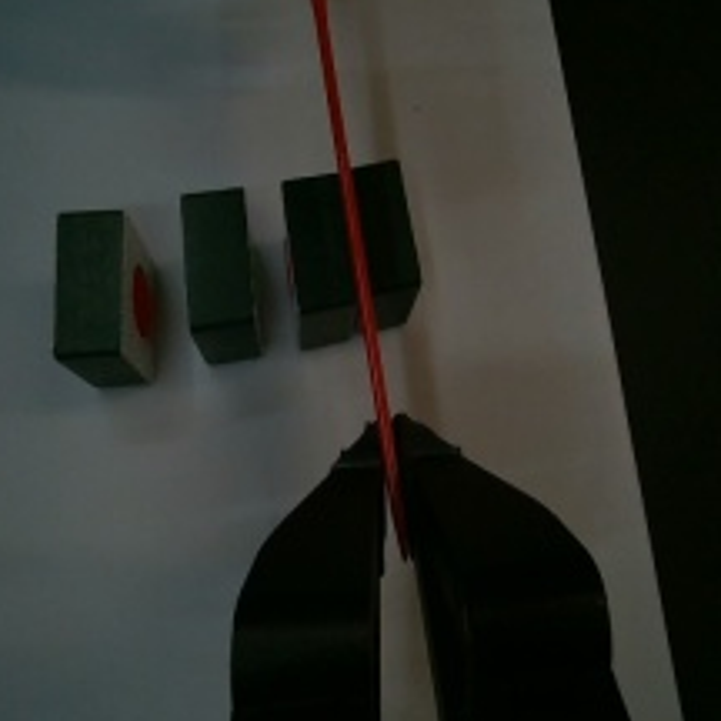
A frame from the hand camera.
**Question:** How far away does the spot at pixel <589, 338> sit from the point where this was shot? In meters, please.
**Answer:** Approximately 0.19 m.

**Question:** what depth is the spot at pixel <478, 378> at
In meters, please.
**Answer:** Approximately 0.19 m.

**Question:** What distance is the spot at pixel <78, 191> from the camera at? In meters, please.
**Answer:** Approximately 0.19 m.

**Question:** Any idea how far the spot at pixel <589, 338> is from the spot at pixel <78, 191>? In meters, please.
**Answer:** Approximately 0.20 m.

**Question:** From this vantage point, how far off is the spot at pixel <712, 659>? In meters, please.
**Answer:** Approximately 0.17 m.

**Question:** Tell me the distance from the camera to the spot at pixel <145, 118>. In meters, please.
**Answer:** Approximately 0.20 m.

